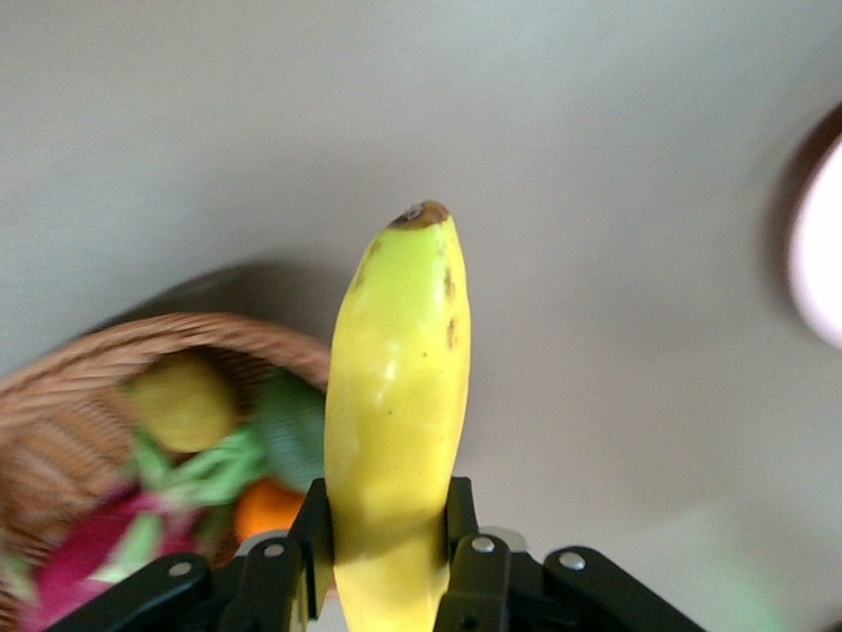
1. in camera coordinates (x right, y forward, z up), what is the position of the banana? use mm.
(-6, 118, -19)
